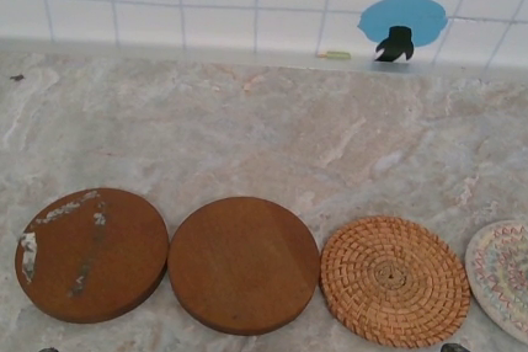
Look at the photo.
<question>Reading the photo right to left like a line of Arabic text, do you come to the woven rattan disc at (393, 281) after or before the photo's centre?</question>
<answer>Before</answer>
<question>Shove the woven rattan disc at (393, 281) away from the plain brown disc at (245, 259): does it go right or left in this picture?</question>
<answer>Right</answer>
<question>Which word wrongly describes where the plain brown disc at (245, 259) is relative to the scuffed brown disc at (91, 252), right or left?</question>
<answer>Left</answer>
